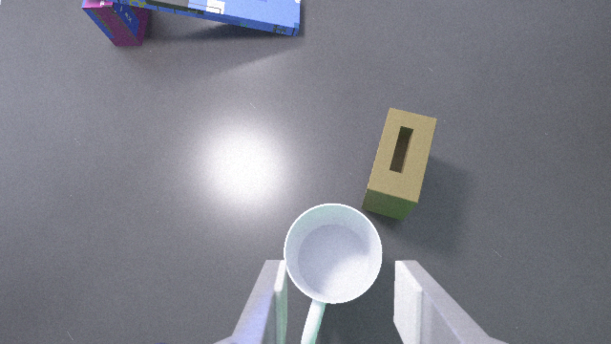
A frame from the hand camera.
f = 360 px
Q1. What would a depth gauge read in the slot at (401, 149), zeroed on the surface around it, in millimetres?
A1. roughly 18 millimetres

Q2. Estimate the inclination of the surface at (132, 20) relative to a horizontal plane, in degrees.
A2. roughly 90 degrees

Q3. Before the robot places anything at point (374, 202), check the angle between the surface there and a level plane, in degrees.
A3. roughly 90 degrees

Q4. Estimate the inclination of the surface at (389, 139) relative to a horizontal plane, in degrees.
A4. roughly 0 degrees

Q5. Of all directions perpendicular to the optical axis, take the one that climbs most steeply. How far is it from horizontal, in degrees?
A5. roughly 20 degrees

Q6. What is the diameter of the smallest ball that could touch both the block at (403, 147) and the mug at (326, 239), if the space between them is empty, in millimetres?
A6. roughly 20 millimetres

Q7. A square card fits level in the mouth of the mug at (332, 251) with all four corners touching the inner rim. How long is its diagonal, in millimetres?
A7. roughly 72 millimetres

